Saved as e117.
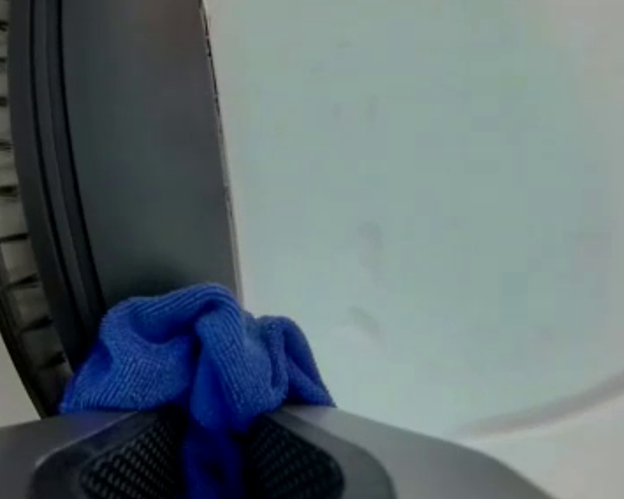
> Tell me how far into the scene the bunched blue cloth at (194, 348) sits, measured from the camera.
The camera depth at the bunched blue cloth at (194, 348) is 8.5 cm.
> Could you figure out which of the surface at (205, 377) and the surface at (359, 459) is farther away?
Of the surface at (205, 377) and the surface at (359, 459), the one sitting further away is the surface at (205, 377).
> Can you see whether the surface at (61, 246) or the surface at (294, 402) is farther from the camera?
Between the surface at (294, 402) and the surface at (61, 246), the one that lies farther from the camera is the surface at (294, 402).
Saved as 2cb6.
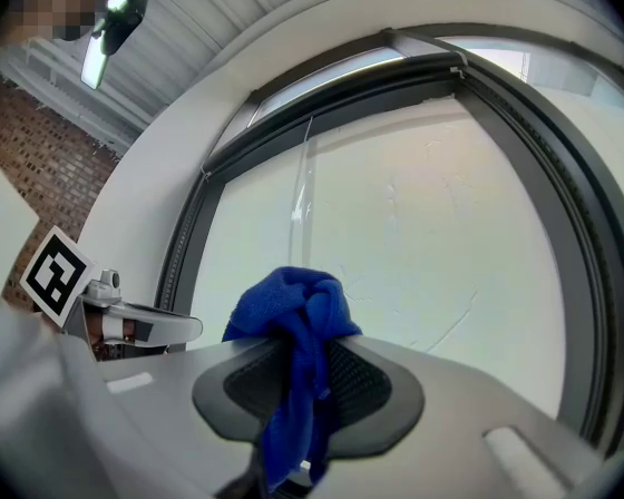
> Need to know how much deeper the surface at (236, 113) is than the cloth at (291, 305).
With the cloth at (291, 305) set to zero depth, the surface at (236, 113) sits at 67.2 cm.
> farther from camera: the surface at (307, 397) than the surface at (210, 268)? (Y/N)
N
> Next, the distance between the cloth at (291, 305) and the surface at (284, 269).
Going straight from the cloth at (291, 305) to the surface at (284, 269) covers 2.3 cm.
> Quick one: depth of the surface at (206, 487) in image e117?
From the lens, the surface at (206, 487) in image e117 is about 7.6 cm away.
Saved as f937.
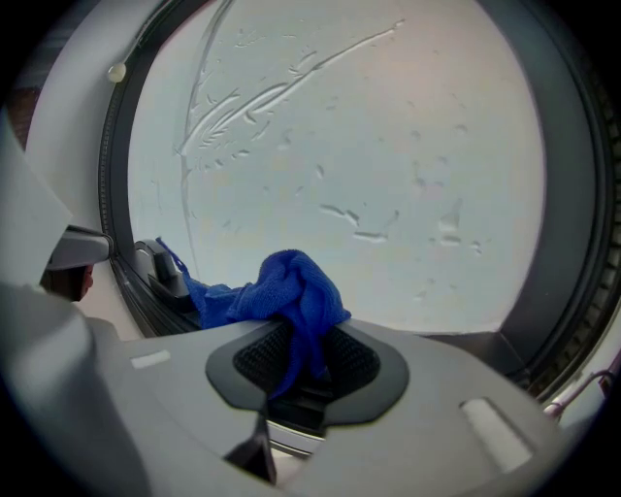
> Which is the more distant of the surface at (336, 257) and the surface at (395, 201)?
Between the surface at (336, 257) and the surface at (395, 201), the more distant from the lens is the surface at (336, 257).
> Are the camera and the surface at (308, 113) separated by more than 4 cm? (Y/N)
Y
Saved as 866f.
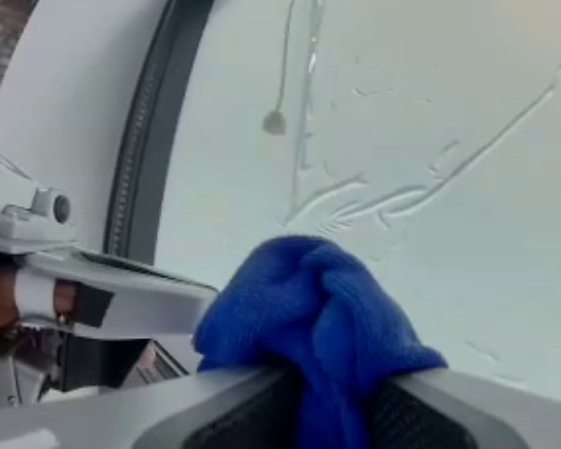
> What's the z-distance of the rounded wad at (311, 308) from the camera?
The distance from the camera to the rounded wad at (311, 308) is 9.9 cm.
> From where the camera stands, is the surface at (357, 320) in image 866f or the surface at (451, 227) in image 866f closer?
Of the surface at (357, 320) in image 866f and the surface at (451, 227) in image 866f, the camera is closer to the surface at (357, 320) in image 866f.
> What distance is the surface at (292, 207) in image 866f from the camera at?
The z-distance from the camera to the surface at (292, 207) in image 866f is 30.6 cm.
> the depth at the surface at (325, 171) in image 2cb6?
The surface at (325, 171) in image 2cb6 lies at roughly 35.4 cm from the camera.
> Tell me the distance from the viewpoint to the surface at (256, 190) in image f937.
Along the camera's viewing axis, the surface at (256, 190) in image f937 is 11.7 cm out.
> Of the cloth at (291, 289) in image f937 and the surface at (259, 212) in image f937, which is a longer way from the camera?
Seen from the camera, of the cloth at (291, 289) in image f937 and the surface at (259, 212) in image f937 the further one is the surface at (259, 212) in image f937.
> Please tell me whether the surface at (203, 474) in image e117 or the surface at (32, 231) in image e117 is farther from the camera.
Between the surface at (203, 474) in image e117 and the surface at (32, 231) in image e117, the more distant from the lens is the surface at (203, 474) in image e117.
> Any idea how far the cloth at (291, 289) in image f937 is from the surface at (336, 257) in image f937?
Taking depth into account, the cloth at (291, 289) in image f937 and the surface at (336, 257) in image f937 are 4.2 cm apart.
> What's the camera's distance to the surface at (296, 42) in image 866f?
Measured from the camera, the surface at (296, 42) in image 866f is 34.6 cm away.
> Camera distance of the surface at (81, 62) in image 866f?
The depth of the surface at (81, 62) in image 866f is 56.4 cm.
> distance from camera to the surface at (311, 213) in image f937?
From the lens, the surface at (311, 213) in image f937 is about 10.9 cm away.
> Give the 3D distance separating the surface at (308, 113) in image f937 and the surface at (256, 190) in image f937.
The direct distance between the surface at (308, 113) in image f937 and the surface at (256, 190) in image f937 works out to 7.5 cm.
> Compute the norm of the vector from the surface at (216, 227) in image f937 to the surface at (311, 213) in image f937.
The Euclidean distance from the surface at (216, 227) in image f937 to the surface at (311, 213) in image f937 measures 10.8 cm.
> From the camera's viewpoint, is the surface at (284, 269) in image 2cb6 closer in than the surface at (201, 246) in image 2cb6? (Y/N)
Y
